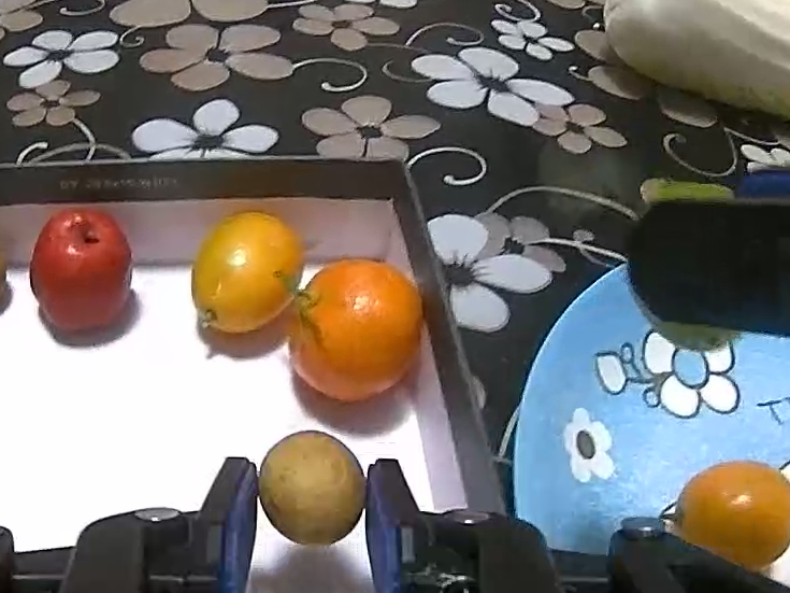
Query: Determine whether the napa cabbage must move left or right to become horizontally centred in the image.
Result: Left.
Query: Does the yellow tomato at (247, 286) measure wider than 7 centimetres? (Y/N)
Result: N.
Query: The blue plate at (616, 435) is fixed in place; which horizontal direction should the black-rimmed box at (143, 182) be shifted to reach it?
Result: Right.
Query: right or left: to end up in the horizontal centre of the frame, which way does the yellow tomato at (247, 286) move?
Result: Right.
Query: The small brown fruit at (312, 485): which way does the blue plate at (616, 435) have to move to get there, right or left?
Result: Left.
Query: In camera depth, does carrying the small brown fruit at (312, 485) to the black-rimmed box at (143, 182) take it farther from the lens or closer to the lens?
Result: Farther.
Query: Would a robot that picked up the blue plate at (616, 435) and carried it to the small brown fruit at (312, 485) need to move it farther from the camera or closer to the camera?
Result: Closer.
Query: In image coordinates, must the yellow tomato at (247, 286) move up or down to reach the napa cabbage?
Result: Up.
